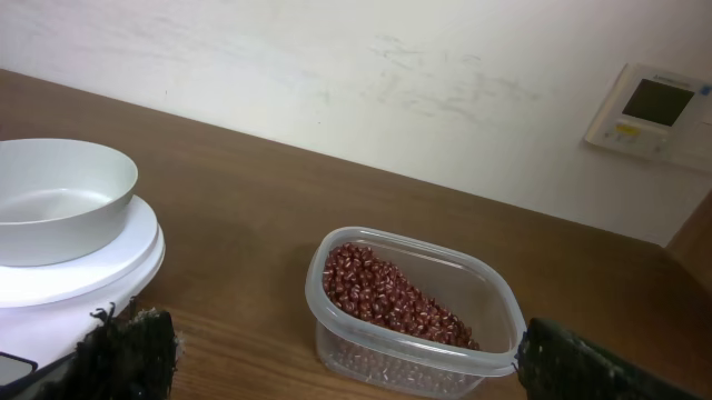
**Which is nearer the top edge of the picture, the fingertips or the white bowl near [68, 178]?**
The white bowl near [68, 178]

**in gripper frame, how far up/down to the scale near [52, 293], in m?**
Down: 0.08 metres

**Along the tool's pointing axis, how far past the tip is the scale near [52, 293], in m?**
0.11 metres

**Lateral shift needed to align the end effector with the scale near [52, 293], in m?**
Left: 0.20 metres

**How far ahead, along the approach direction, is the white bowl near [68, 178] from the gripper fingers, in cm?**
21 centimetres

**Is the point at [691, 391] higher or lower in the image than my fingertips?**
Lower

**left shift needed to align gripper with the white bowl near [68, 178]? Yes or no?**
Yes

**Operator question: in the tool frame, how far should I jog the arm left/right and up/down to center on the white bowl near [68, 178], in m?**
Left: 0.25 metres; down: 0.04 metres

